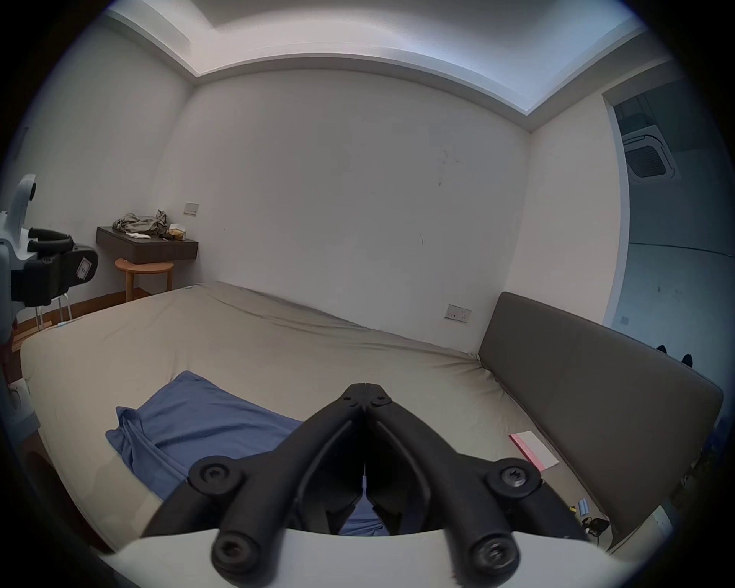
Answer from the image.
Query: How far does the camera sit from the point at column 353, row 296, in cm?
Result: 139.0 cm
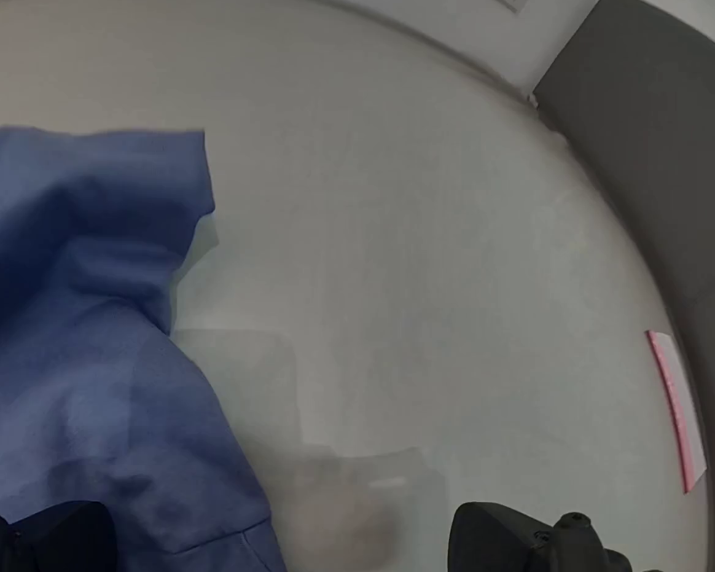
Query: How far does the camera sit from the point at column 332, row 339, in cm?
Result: 13.3 cm
